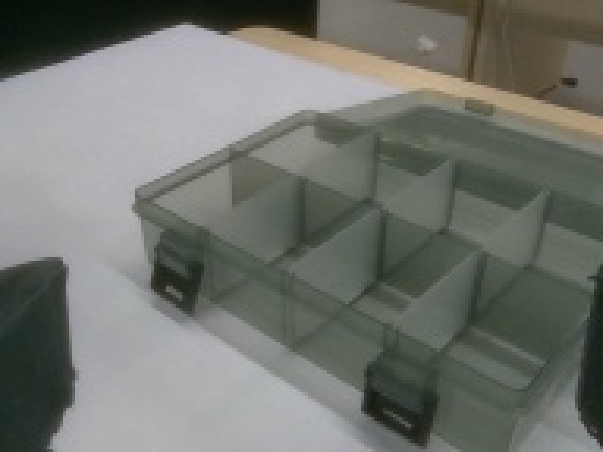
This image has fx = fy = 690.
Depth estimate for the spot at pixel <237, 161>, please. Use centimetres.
35.3 centimetres
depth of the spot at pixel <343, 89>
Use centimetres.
53.5 centimetres
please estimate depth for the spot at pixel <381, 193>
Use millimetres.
387 millimetres
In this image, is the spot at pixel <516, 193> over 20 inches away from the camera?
no
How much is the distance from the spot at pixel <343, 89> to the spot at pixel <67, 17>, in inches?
20.2 inches
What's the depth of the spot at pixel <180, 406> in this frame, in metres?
0.258 metres
